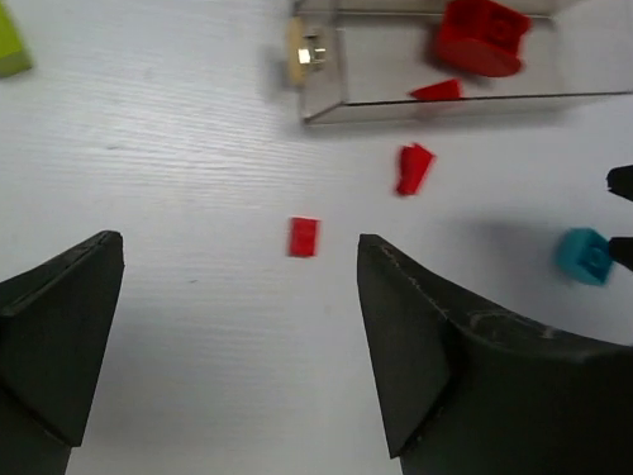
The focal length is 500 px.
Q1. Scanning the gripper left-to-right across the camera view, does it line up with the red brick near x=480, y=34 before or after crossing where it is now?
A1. after

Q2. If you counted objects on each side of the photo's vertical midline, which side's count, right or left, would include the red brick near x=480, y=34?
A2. right

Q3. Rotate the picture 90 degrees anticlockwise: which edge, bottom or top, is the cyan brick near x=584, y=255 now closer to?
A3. top

